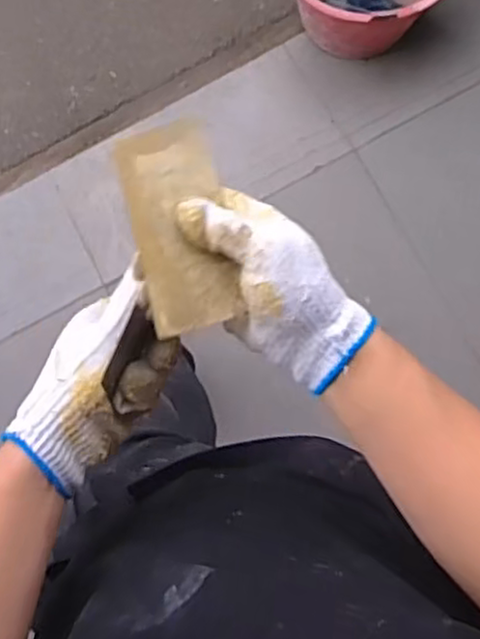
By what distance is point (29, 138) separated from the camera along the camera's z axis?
4.825 feet

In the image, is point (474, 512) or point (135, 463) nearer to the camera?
point (474, 512)

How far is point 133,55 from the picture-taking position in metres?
1.46

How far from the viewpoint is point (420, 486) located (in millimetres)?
464

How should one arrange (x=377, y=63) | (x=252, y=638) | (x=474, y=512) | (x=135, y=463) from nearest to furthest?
(x=252, y=638) → (x=474, y=512) → (x=135, y=463) → (x=377, y=63)

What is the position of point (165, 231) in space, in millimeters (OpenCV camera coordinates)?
(-47, -57, 447)

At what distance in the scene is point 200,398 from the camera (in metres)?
1.14

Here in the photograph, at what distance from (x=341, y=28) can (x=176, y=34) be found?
354 millimetres

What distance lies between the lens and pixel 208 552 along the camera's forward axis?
0.47 m

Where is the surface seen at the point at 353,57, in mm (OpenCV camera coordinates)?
(230, -529, 1403)

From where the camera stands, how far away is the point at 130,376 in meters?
0.49

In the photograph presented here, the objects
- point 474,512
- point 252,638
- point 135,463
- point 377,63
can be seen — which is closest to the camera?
point 252,638

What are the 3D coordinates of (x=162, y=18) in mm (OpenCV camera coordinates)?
(-165, -645, 1454)

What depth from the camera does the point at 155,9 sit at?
1449 mm

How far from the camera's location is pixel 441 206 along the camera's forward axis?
1438 mm

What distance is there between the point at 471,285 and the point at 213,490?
999 millimetres

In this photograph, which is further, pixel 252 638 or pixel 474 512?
pixel 474 512

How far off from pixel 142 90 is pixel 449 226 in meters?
0.70

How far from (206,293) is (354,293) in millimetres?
1006

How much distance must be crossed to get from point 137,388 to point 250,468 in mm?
170

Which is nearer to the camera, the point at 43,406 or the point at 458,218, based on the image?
the point at 43,406

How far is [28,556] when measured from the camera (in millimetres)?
462

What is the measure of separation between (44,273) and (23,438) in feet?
3.67
